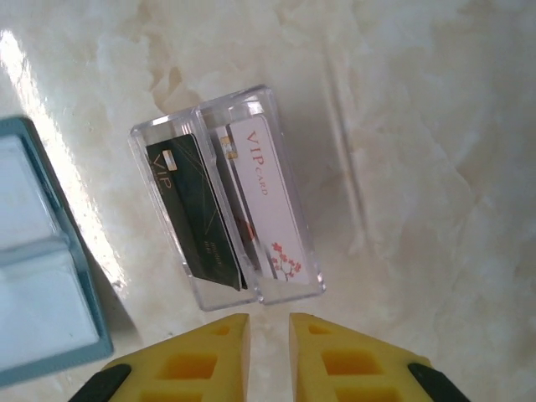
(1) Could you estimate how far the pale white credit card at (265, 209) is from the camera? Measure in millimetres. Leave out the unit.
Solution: 162
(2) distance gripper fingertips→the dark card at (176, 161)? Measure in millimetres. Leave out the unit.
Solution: 106
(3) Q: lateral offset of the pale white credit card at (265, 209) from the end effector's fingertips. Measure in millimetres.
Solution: 2 left
